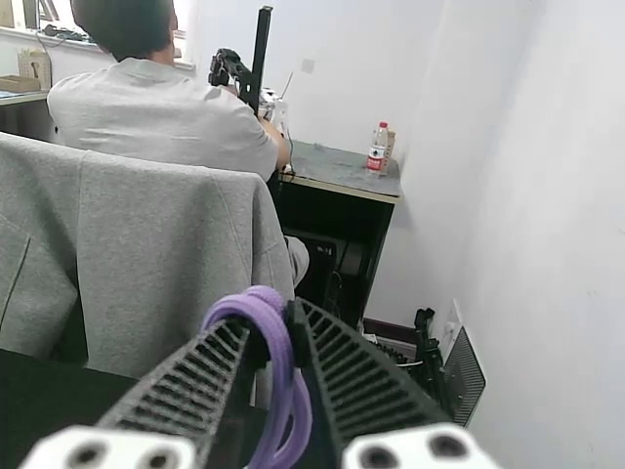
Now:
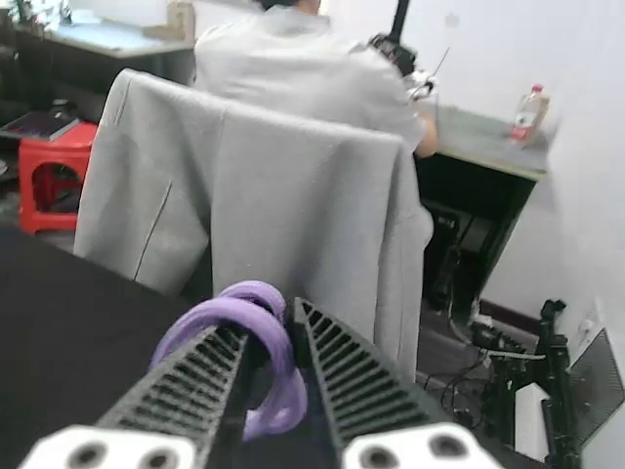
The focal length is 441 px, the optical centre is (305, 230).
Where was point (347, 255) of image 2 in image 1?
[222, 289]
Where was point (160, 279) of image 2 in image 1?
[25, 344]
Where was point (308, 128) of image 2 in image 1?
[169, 173]
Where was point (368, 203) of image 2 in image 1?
[236, 238]
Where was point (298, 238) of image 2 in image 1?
[172, 280]
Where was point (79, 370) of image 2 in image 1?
out of view
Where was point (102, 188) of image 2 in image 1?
out of view
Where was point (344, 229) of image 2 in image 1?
[216, 264]
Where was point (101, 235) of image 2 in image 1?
out of view
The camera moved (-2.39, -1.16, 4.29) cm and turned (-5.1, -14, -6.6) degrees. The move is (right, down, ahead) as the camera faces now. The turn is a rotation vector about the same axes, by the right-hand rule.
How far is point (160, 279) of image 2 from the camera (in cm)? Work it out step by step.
Match in image 1: (25, 344)
Lens distortion: small
Without the rotation = (25, 344) rotated by (5.1, 14, 6.6) degrees = (154, 270)
Parallax in y = 270 - 279 = -9 px, too small to triangulate
Depth by eye ≈ 64.7 cm
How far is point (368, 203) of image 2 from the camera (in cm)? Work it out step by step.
Match in image 1: (236, 238)
Lens distortion: small
Without the rotation = (236, 238) rotated by (5.1, 14, 6.6) degrees = (346, 197)
Parallax in x = 346 - 368 = -22 px
Pixels from centre = 346 - 305 = 41 px
Depth = (focal length · move right - pixels from centre · move ahead) / parallax = (441 · (-2.39) - 41 · 4.29) / (-22) = (-1053.99 - 175.89) / (-22) = -1229.88 / (-22) = 55.9 cm
